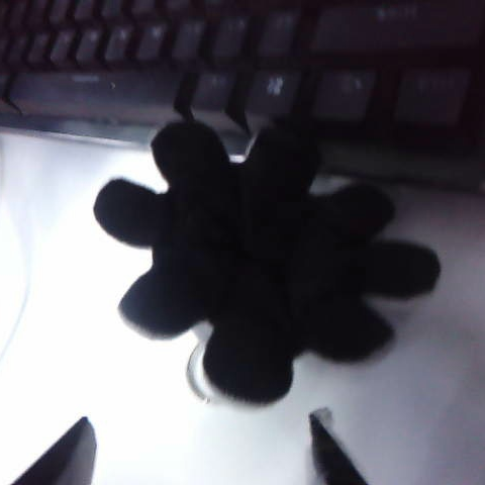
Operator: Tell me whether the octopus is left or right of the end effector.
Robot: right
Operator: What advance is still needed to bring the fingertips level with the keyboard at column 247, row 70, in centimetres? Just the number.
Robot: 9.5
Operator: How far does the camera sit from the octopus, in centimetres? Just the number.
Robot: 12.7
Operator: Distance and direction, both horizontal and vertical, from the gripper's aim to the keyboard, in centimetres?
Robot: 0.8 right, 5.1 up
Operator: Should the arm shift up or down, in the image from its camera, to be aimed at the octopus?
Robot: up
